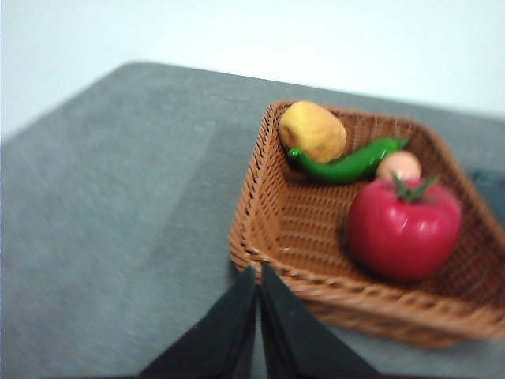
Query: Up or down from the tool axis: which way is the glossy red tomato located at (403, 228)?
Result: For pointing at the glossy red tomato located at (403, 228), the required vertical shift in the tool frame is down.
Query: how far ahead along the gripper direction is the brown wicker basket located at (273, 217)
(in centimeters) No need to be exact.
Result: The brown wicker basket located at (273, 217): 17 cm.
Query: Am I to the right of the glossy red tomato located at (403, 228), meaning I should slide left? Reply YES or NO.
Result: NO
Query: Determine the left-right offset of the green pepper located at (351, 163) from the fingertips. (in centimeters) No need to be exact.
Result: 10 cm right.
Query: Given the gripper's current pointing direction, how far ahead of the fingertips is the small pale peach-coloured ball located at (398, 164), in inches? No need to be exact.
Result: The small pale peach-coloured ball located at (398, 164): 10 in.
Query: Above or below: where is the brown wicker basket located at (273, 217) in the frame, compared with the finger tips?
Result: The brown wicker basket located at (273, 217) appears above the finger tips in the frame.
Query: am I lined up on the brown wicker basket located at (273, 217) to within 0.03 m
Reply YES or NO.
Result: NO
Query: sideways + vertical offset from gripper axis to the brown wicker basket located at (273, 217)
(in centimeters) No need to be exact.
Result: The alignment correction needed for the brown wicker basket located at (273, 217) in the end effector's frame is 1 cm right and 6 cm down.
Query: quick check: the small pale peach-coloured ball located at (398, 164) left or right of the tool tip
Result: For the small pale peach-coloured ball located at (398, 164), it's right.
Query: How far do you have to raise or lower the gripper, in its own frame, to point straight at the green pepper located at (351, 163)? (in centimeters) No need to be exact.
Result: In the gripper frame, the vertical correction needed to align with the green pepper located at (351, 163) is 4 cm down.
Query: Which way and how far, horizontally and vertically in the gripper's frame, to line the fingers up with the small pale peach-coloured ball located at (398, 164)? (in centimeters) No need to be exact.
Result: Aligning the claw with the small pale peach-coloured ball located at (398, 164) in the gripper's frame takes 14 cm right and 3 cm down.
